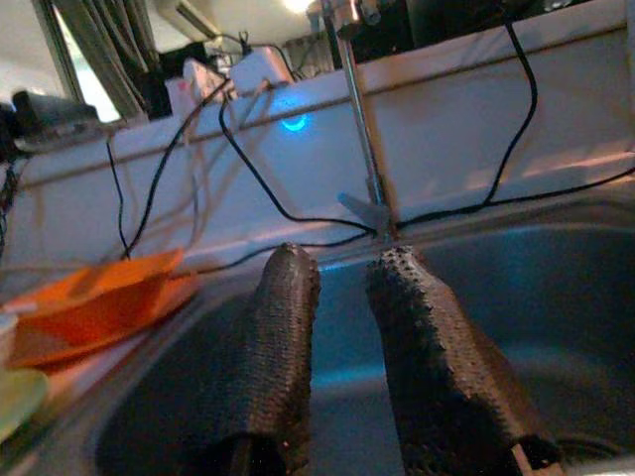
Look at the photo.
Measure the straight-line distance from the spot at x=26, y=90 to the spot at x=26, y=201. Report lengths in meters.
0.178
Measure the straight-line distance from the spot at x=404, y=95 to the spot at x=460, y=377. Report lengths in meters.
0.515
Measure the straight-line distance from the spot at x=52, y=424 to the spot at x=303, y=204. Report lengths in meters.
0.384
Tell me how far into the scene the spot at x=26, y=90 sits, measured from the camera. Report lengths in meters.
0.621
Is it the spot at x=404, y=95 or the spot at x=52, y=424 that's farther from the camera?
spot at x=404, y=95
How much farther than the spot at x=460, y=377 is the spot at x=26, y=201 from the camera (meters)?
0.549
What's the z-distance of the spot at x=28, y=263 from the camera (meters)?
0.629
